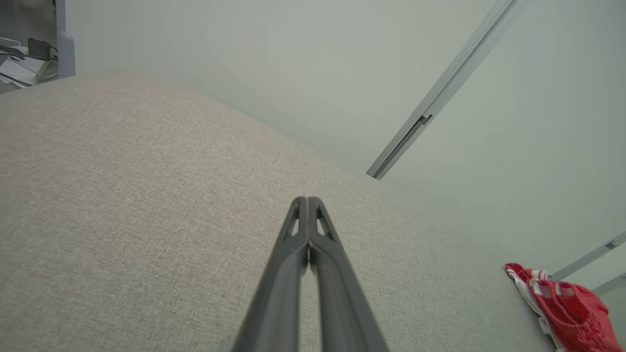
The real-world distance between the point at (128, 183) and the point at (287, 258) is approximately 8.6 in.
From where the picture was taken, the point at (128, 183) is about 8.5 in away.
The point at (435, 199) lies at a distance from the point at (365, 254) of about 27.9 in.
The distance from the camera to the point at (372, 121) is 28.5 in.
Of the point at (351, 39) and the point at (435, 199), the one in front from the camera's view is the point at (351, 39).
